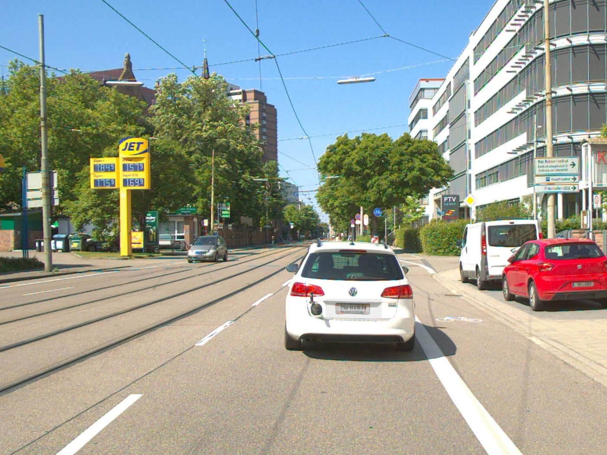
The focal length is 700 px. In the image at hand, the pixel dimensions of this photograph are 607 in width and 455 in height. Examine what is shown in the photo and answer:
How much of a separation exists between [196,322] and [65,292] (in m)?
9.26

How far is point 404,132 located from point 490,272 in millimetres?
36827

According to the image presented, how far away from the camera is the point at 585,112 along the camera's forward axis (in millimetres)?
46056

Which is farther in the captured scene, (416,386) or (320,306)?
(320,306)

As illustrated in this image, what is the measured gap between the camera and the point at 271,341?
10.1 metres

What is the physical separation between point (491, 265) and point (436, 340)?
10.2m

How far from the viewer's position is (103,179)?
50.4 metres

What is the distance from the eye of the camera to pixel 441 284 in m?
22.0

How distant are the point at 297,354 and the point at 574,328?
5006 millimetres

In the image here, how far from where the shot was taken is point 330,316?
8.23 metres

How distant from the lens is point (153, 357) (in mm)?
8730

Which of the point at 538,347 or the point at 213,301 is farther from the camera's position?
the point at 213,301

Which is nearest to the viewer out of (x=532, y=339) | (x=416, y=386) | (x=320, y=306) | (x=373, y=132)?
(x=416, y=386)

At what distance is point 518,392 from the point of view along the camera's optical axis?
6.79 m

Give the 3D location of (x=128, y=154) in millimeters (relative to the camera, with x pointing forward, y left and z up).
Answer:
(49484, 12100, 4823)

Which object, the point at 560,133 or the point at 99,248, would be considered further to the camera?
the point at 99,248

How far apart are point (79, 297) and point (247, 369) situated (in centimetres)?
1177

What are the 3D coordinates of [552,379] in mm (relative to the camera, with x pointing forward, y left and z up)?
(7339, -2679, -1562)

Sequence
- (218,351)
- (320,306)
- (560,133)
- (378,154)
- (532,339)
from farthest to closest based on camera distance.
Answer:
(378,154), (560,133), (532,339), (218,351), (320,306)

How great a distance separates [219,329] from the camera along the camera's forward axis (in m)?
11.4

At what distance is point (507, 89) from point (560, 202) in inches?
532

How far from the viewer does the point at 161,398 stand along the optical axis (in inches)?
259

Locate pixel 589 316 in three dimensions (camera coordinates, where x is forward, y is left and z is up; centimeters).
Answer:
(1228, -516, -154)
